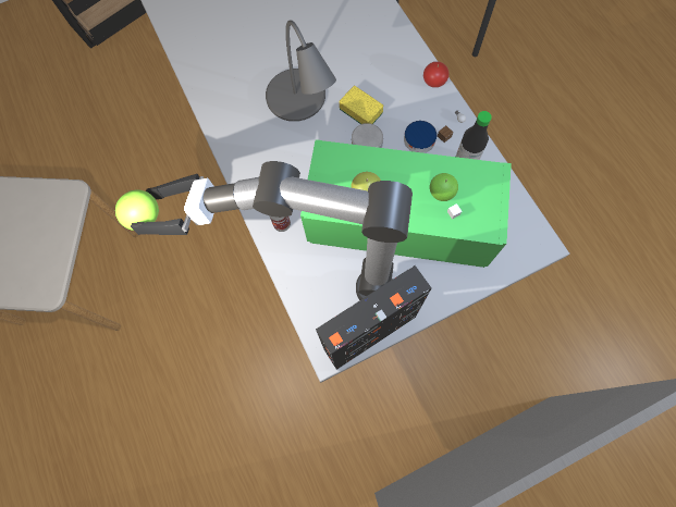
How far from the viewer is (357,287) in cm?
128.8

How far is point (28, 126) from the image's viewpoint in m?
2.359

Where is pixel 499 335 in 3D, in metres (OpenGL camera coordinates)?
(0.600, -0.305, -2.024)

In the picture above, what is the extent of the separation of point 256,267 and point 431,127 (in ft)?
3.270

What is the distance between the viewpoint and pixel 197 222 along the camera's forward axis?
3.197ft

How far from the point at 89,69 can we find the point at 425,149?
181.6cm

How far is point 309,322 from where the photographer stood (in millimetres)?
1302

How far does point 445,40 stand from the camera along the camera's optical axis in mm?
2429

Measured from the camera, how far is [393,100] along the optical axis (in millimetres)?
1480

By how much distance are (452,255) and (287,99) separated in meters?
0.623

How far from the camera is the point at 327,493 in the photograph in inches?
74.07

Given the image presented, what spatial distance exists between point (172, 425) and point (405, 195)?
151.8cm

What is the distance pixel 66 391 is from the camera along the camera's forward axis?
201.0cm

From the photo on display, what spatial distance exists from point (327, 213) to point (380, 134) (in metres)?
0.609

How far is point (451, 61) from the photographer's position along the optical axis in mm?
2394

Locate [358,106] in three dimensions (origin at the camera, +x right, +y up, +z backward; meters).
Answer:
(0.056, 0.396, -1.432)

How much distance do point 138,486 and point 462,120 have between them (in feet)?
5.339

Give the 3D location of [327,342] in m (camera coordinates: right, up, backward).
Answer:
(-0.020, -0.162, -0.991)
